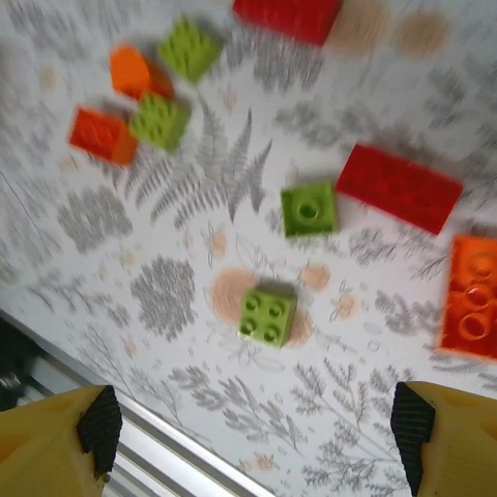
If a plate must go to the right of both the orange lego at x=481, y=274 and the green brick at x=309, y=204 in the image, which one must it go beside, the orange lego at x=481, y=274 or the green brick at x=309, y=204?
Answer: the orange lego
Would pushing the green lego at x=267, y=313 to the left, as seen from the camera, move it toward the orange lego at x=481, y=274?
Answer: no
